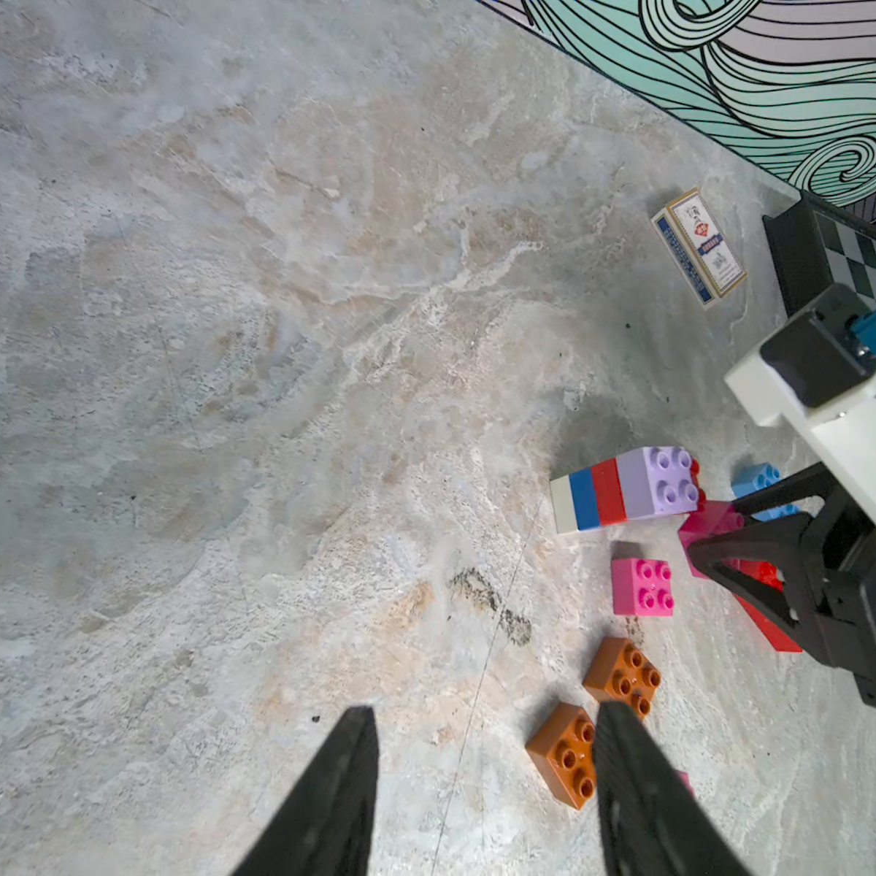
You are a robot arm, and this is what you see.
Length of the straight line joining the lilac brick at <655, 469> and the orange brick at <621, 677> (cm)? My estimate is 11.3 cm.
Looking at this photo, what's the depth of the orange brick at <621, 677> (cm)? Approximately 27.3 cm.
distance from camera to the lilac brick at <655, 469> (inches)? I'd say 9.7 in.
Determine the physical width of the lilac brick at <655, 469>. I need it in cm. 3.6 cm wide.
